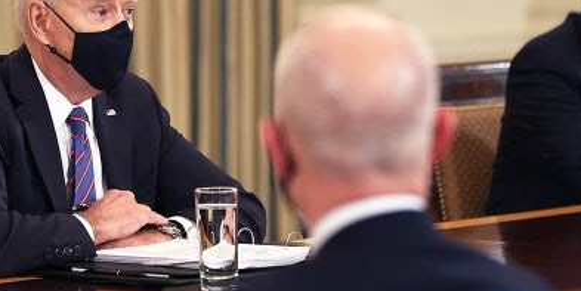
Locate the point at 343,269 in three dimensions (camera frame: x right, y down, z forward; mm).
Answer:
(45, 104, 2464)

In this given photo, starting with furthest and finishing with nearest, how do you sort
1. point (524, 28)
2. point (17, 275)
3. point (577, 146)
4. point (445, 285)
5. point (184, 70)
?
point (524, 28) > point (184, 70) > point (577, 146) > point (17, 275) > point (445, 285)

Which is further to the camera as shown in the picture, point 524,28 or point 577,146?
point 524,28

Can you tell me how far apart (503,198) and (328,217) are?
16.8 feet

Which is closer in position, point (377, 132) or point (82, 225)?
point (377, 132)

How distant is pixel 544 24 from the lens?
11.8 metres

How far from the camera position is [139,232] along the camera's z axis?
577cm

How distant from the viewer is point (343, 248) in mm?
2496

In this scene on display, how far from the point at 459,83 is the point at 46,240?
279cm

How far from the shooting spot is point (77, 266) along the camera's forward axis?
527cm

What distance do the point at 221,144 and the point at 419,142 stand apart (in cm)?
780

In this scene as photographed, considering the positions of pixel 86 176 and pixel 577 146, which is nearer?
pixel 86 176

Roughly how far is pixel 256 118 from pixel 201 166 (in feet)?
12.8

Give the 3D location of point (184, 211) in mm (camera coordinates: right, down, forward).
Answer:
(-227, 142, 6284)

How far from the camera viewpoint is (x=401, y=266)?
2478mm

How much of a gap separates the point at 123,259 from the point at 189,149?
130cm

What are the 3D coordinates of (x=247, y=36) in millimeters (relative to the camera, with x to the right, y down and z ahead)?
(-150, -382, 10284)

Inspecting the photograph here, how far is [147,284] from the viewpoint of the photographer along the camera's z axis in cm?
496

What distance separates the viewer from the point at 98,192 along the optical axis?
615 cm

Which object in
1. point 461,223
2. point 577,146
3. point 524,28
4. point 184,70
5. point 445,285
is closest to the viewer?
point 445,285

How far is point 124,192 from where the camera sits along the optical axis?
227 inches

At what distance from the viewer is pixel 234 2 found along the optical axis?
10224 mm

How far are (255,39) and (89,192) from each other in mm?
4329
